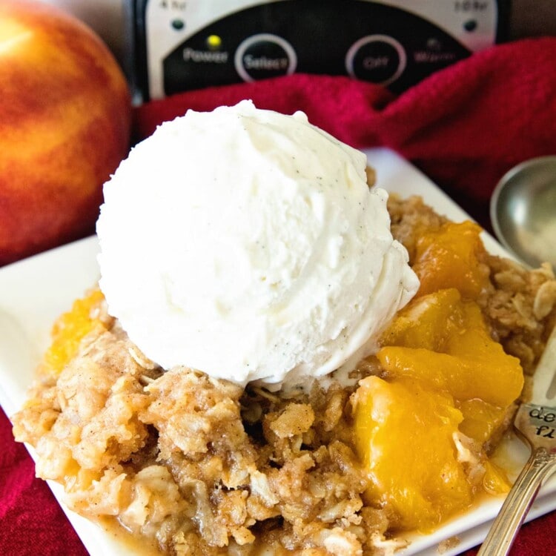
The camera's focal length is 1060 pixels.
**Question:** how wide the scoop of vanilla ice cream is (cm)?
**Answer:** 6.2

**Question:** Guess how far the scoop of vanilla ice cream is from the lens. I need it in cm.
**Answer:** 19.9

